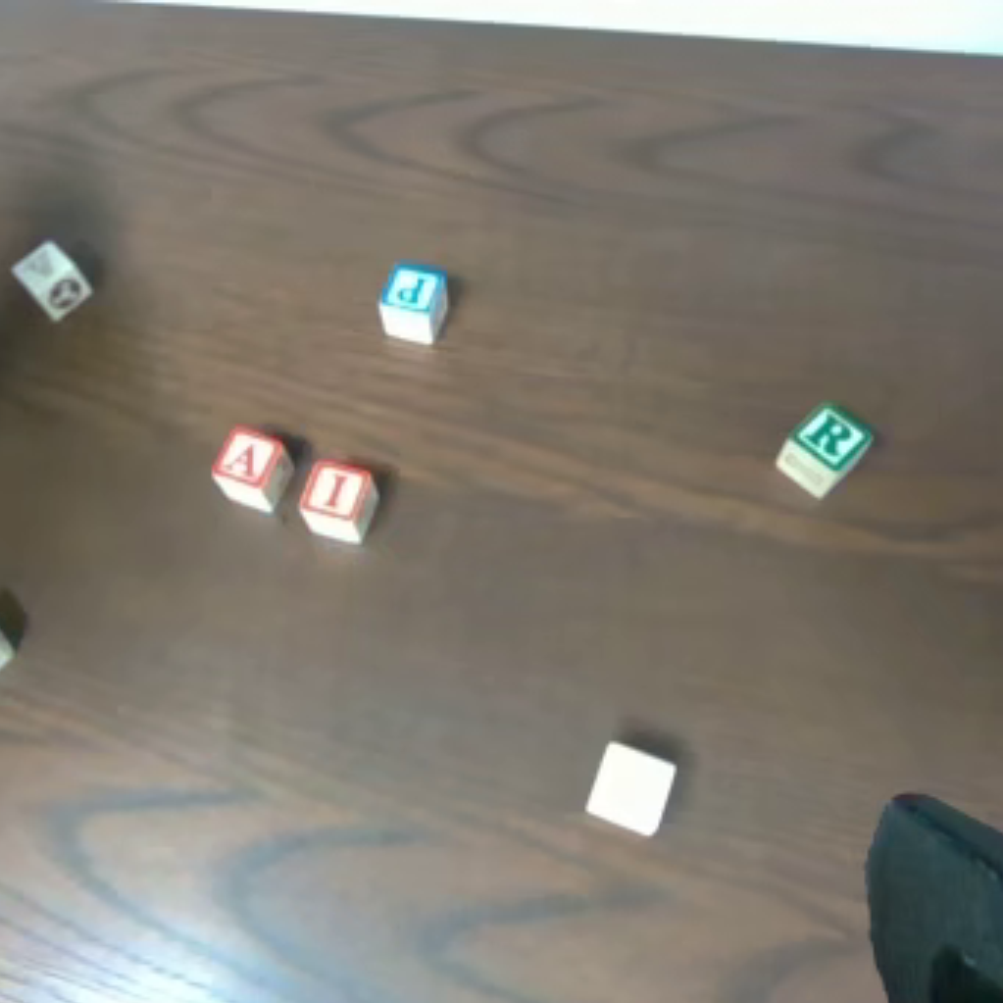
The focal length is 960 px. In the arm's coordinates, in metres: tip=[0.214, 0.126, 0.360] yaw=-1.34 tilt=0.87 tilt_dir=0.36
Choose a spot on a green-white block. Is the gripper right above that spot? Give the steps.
Green-white block: pixel (827, 442)
Spot straight below the gripper: (523, 944)
Error right in the picture ~ 0.162 m
Error up in the picture ~ 0.225 m
Picture right, in the arm's axes = (cos(yaw), sin(yaw)) = (cos(-1.34), sin(-1.34)) = (0.229, -0.973)
Picture up, in the arm's axes = (-sin(yaw), cos(yaw)) = (0.973, 0.229)
Move = error right * picture right + error up * picture up = 0.162 * (0.229, -0.973) + 0.225 * (0.973, 0.229) = (0.256, -0.106) m
New position = tip + move = (0.214, 0.126) + (0.256, -0.106) = (0.470, 0.020) m
Distance to move = sqrt(0.256**2 + (-0.106)**2) = 0.277 m
Lined up (within 0.02 m)? 0.277 >= 0.02, so no
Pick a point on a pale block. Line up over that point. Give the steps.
Pale block: pixel (630, 777)
Spot straight below the gripper: (523, 944)
Error right in the picture ~ 0.051 m
Error up in the picture ~ 0.066 m
Picture right, in the arm's axes = (cos(yaw), sin(yaw)) = (cos(-1.34), sin(-1.34)) = (0.229, -0.973)
Picture up, in the arm's axes = (-sin(yaw), cos(yaw)) = (0.973, 0.229)
Move = error right * picture right + error up * picture up = 0.051 * (0.229, -0.973) + 0.066 * (0.973, 0.229) = (0.076, -0.035) m
New position = tip + move = (0.214, 0.126) + (0.076, -0.035) = (0.290, 0.091) m
Distance to move = sqrt(0.076**2 + (-0.035)**2) = 0.084 m
Lined up to begin with (within 0.02 m)? 0.084 >= 0.02, so no
